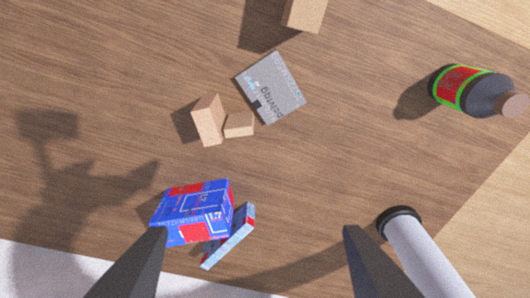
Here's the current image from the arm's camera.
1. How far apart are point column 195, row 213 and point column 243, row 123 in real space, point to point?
17 cm
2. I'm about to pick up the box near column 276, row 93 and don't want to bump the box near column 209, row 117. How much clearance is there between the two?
4 cm
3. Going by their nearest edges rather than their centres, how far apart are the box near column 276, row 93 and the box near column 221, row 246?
17 cm
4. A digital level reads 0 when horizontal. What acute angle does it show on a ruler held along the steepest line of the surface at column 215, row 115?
89°
